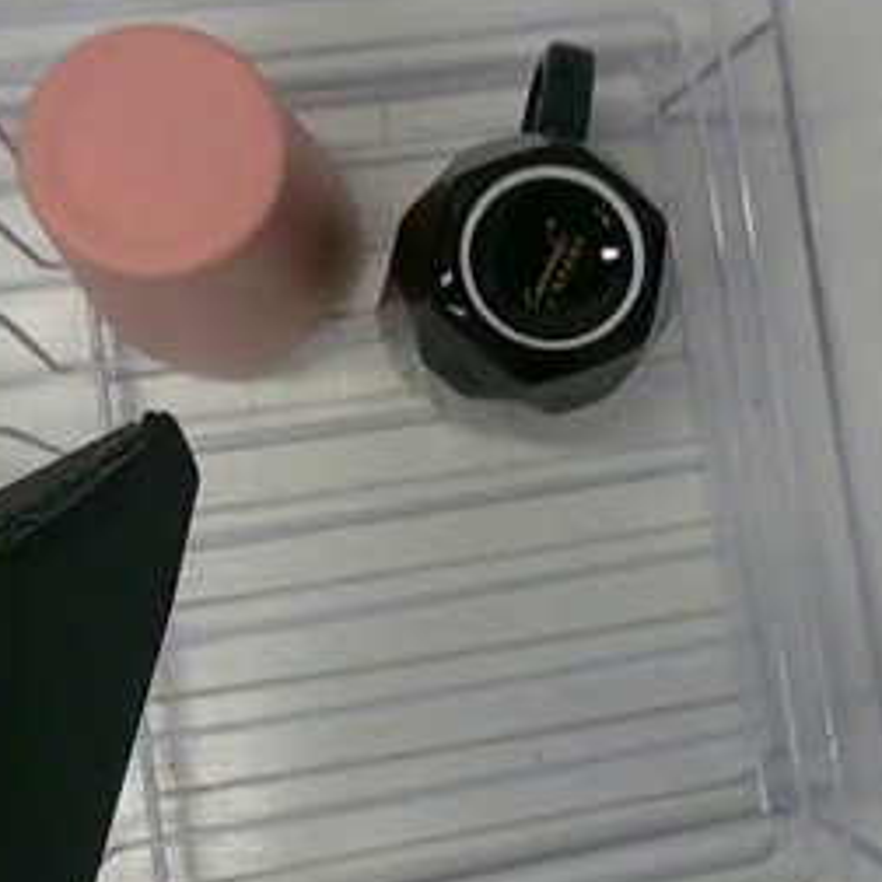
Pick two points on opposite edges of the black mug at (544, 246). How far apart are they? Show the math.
Physical span ≈ 6.8 cm
Endpoints: (451, 166), (653, 340)
Span in pixels = √((653 − 451)² + (340 − 166)²) = 267 px
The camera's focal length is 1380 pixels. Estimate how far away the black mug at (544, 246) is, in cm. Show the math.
Distance = focal length × physical span ÷ span in pixels = 1380 × 6.8 ÷ 267 = 35.1 cm
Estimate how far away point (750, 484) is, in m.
0.485
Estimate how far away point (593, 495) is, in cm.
47.6
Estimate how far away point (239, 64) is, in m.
0.322
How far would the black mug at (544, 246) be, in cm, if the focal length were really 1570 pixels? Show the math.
Distance = focal length × physical span ÷ span in pixels = 1570 × 6.8 ÷ 267 = 40.0 cm
